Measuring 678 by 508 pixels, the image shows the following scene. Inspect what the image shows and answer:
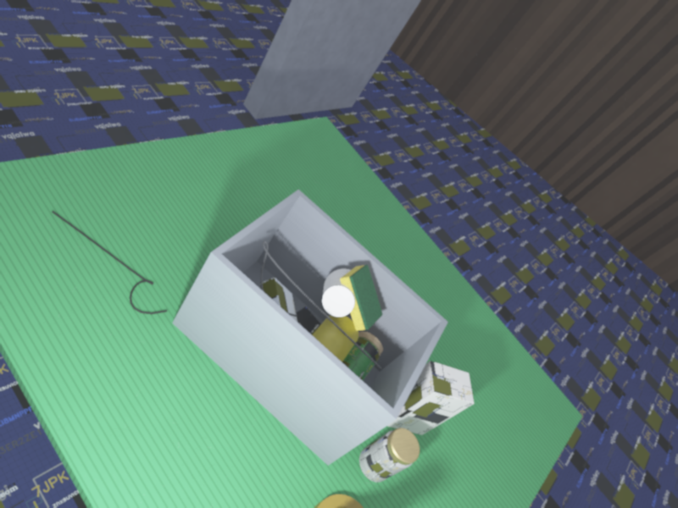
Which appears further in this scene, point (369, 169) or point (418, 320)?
point (369, 169)

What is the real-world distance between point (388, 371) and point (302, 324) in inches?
7.95

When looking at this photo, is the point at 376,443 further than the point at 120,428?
Yes

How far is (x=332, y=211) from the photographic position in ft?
4.49

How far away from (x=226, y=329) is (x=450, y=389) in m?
0.42

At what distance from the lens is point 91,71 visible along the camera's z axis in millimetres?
2285

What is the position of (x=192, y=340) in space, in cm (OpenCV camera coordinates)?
(-26.5, 15.7, 94.0)

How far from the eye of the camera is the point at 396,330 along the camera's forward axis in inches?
40.76

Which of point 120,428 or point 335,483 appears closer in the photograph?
point 120,428

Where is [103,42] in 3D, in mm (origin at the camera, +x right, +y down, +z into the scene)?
(-1108, -996, 2444)

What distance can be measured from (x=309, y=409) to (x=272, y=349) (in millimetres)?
126

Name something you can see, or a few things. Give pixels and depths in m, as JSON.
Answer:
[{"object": "sponge", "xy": [363, 296], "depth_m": 0.928}, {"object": "jar", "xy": [389, 455], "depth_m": 0.893}, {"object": "box", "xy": [435, 398], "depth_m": 0.950}]

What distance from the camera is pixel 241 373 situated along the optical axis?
91.7 centimetres

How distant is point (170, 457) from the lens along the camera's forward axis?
2.641 feet

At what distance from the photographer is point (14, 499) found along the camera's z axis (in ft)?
4.13

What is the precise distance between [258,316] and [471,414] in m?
0.62

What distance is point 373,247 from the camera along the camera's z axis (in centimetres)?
136.0

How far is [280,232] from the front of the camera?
1055 mm
